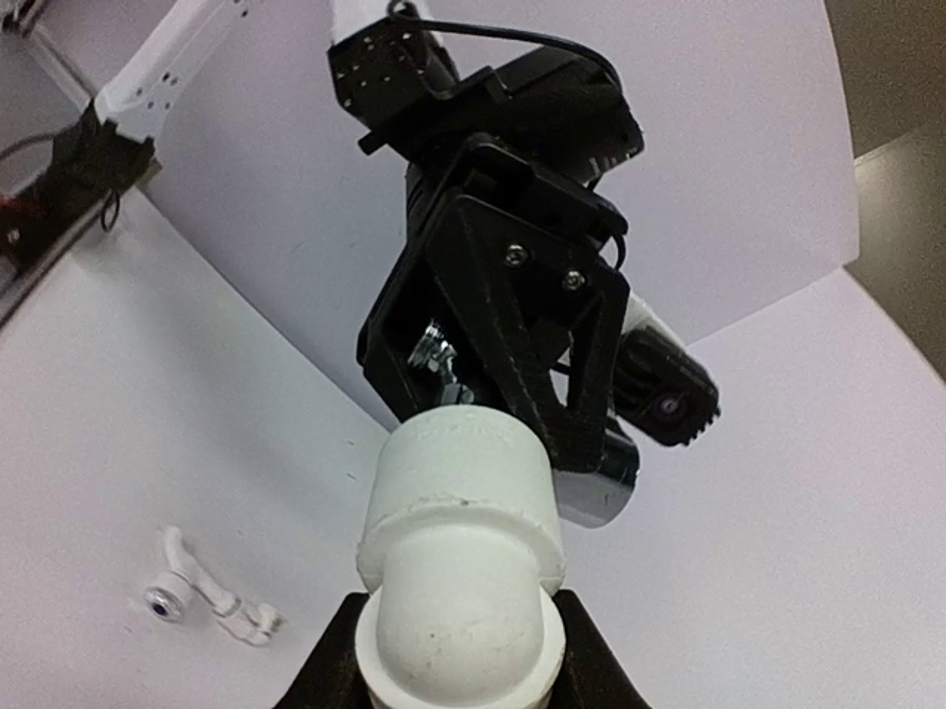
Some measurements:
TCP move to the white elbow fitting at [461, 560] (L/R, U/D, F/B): 0.2 centimetres to the left, 2.9 centimetres up and 1.1 centimetres back
